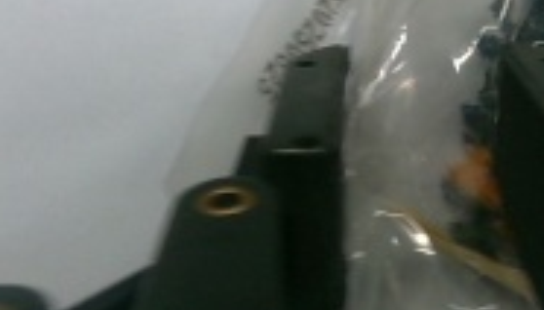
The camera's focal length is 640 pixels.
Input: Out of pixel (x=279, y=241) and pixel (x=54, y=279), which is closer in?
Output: pixel (x=279, y=241)
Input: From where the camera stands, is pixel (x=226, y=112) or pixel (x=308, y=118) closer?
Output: pixel (x=308, y=118)
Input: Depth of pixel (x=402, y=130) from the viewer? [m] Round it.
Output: 0.09 metres
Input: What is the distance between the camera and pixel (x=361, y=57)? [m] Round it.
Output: 0.10 metres
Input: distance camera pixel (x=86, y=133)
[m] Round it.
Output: 0.11 metres
